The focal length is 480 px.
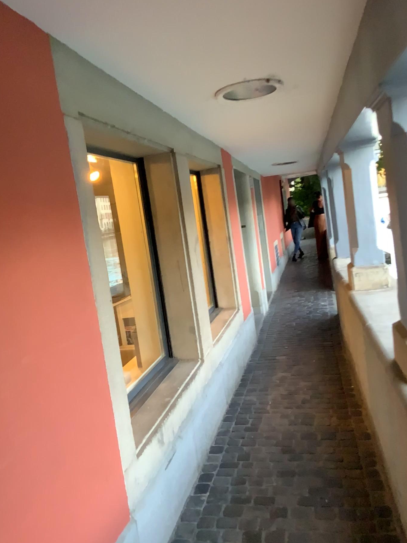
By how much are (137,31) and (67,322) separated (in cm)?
106

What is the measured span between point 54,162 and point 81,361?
2.21 feet

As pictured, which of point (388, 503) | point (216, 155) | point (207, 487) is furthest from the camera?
point (216, 155)

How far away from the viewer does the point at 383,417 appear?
2104 millimetres

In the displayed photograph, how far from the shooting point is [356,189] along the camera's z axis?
3643 mm

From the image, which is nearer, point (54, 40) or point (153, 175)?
point (54, 40)

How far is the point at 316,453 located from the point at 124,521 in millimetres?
1368

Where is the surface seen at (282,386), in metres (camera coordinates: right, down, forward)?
(0.63, 0.92, 3.86)

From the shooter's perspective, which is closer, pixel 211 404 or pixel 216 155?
pixel 211 404

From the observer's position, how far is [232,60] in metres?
2.12

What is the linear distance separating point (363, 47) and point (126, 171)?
178 cm

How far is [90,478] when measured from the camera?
1.61 meters

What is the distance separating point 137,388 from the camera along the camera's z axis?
2689mm

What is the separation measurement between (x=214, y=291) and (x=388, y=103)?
311 cm

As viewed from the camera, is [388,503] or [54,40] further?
[388,503]

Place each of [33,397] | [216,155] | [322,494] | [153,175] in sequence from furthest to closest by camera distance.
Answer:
[216,155] > [153,175] > [322,494] > [33,397]

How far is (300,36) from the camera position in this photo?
6.44 ft

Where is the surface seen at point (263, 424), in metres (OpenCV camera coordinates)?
(0.41, 1.03, 3.21)

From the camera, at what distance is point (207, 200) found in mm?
4523

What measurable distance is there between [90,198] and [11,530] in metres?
1.11

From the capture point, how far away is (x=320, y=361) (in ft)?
14.2

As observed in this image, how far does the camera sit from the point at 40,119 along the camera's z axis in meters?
1.52

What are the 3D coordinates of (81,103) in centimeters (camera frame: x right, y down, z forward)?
(-47, -64, 184)
